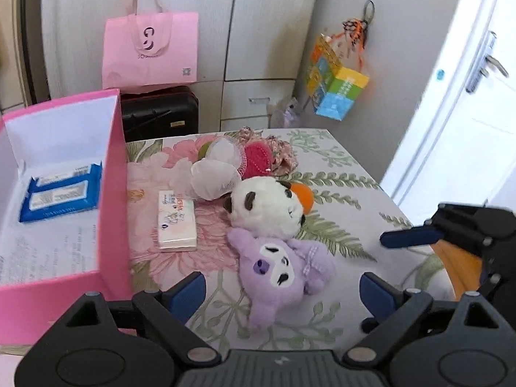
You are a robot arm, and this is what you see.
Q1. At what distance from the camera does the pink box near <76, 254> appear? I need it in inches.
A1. around 9.4 inches

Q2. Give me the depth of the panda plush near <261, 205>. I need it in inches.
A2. around 10.6 inches

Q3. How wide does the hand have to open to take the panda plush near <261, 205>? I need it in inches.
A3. around 3.4 inches

